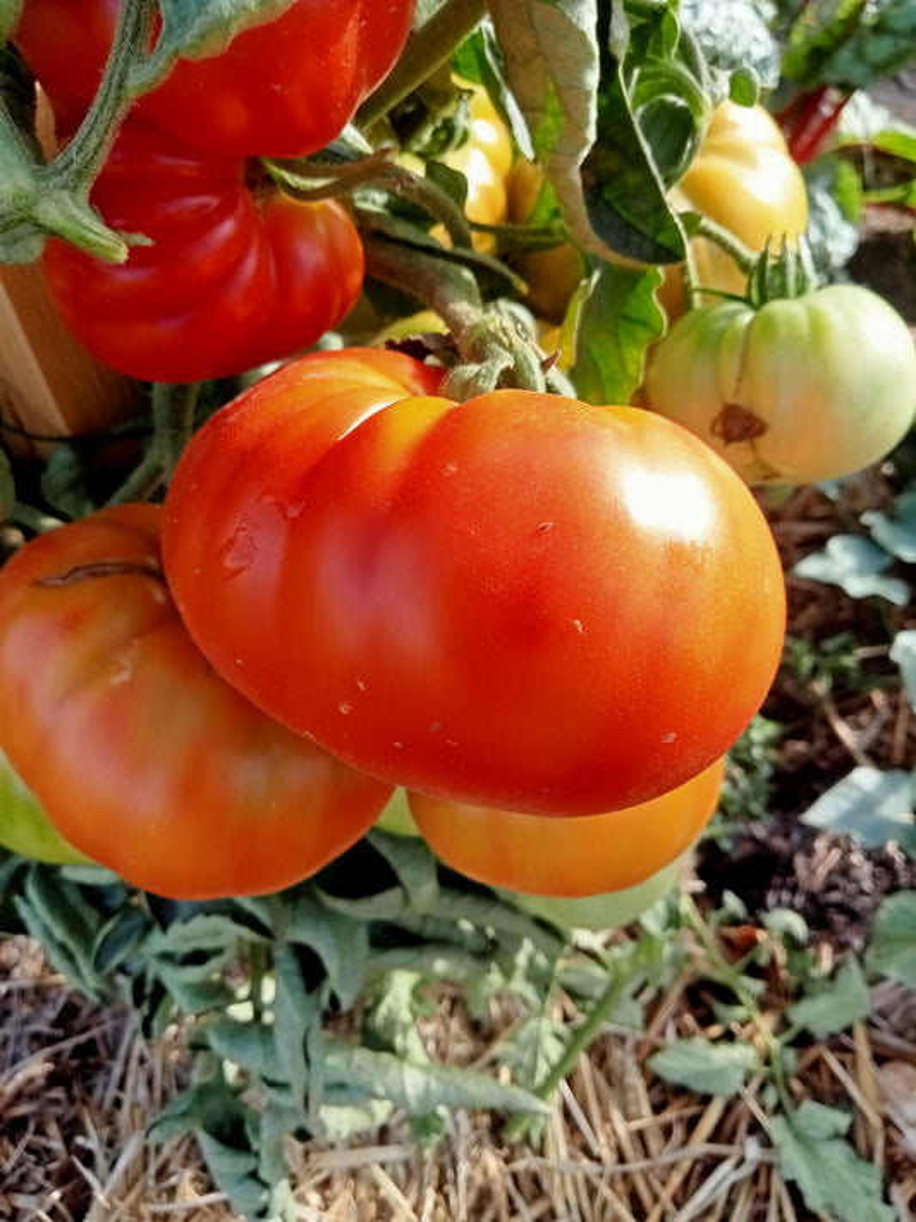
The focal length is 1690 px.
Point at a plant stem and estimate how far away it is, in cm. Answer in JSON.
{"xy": [162, 440], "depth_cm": 35.9}
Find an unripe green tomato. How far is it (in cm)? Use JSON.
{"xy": [600, 904], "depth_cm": 40.0}
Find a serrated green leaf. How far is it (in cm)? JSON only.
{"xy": [616, 334], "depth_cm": 35.7}
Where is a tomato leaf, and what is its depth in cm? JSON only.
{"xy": [420, 1081], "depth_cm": 42.7}
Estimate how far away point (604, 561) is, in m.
0.265
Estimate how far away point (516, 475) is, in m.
0.266
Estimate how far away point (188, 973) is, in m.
0.399
